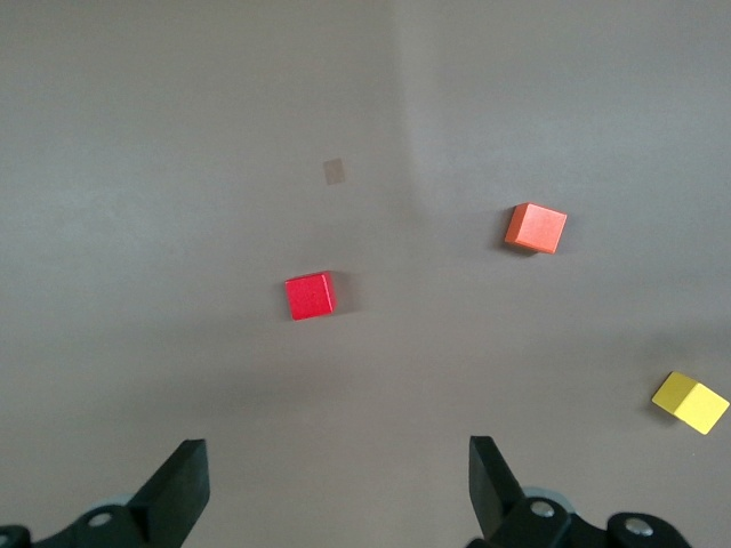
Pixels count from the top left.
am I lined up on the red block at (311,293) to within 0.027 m No
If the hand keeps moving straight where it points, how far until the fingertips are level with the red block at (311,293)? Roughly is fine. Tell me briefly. 0.37 m.
